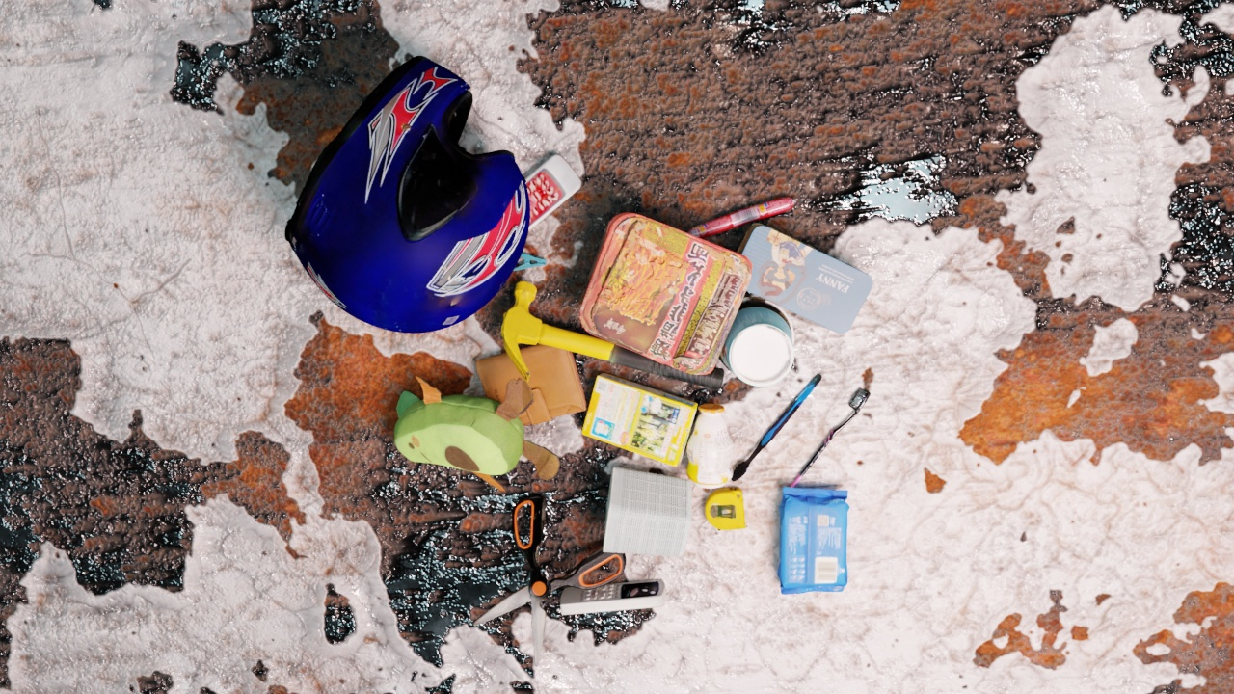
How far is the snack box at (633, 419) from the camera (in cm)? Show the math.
Edge pixels: (588, 403), (689, 435)
Physical size: about 14.3 cm
Size in the image = sqrt((689 - 588)^2 + (435 - 403)^2) = 106 px
Focal length: about 880 px
Depth = focal length * physical size / size in the image = 880 * 14.3 / 106 = 118.7 cm
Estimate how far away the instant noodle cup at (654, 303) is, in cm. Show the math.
Edge pixels: (594, 266), (734, 319)
Physical size: about 18.8 cm
Size in the image = sqrt((734 - 594)^2 + (319 - 266)^2) = 150 px
Depth = focal length * physical size / size in the image = 880 * 18.8 / 150 = 110.3 cm
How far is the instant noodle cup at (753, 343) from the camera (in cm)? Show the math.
Edge pixels: (757, 299), (757, 387)
Physical size: about 11.2 cm
Size in the image = 387 - 299 = 88 px
Depth = focal length * physical size / size in the image = 880 * 11.2 / 88 = 112.0 cm
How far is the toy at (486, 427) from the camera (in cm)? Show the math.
Edge pixels: (401, 453), (555, 455)
Physical size: about 20.5 cm
Size in the image = sqrt((555 - 401)^2 + (455 - 453)^2) = 154 px
Depth = focal length * physical size / size in the image = 880 * 20.5 / 154 = 117.1 cm
